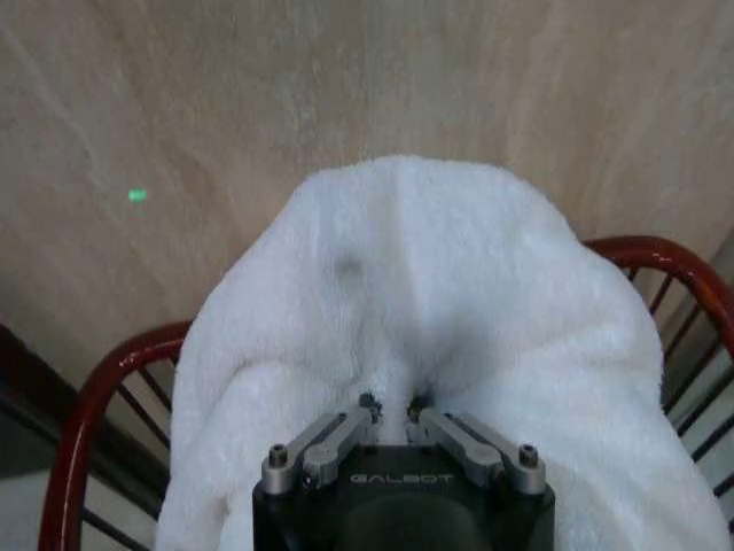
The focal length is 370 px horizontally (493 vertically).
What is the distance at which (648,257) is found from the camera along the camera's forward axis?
0.846 feet

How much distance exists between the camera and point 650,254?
257 millimetres
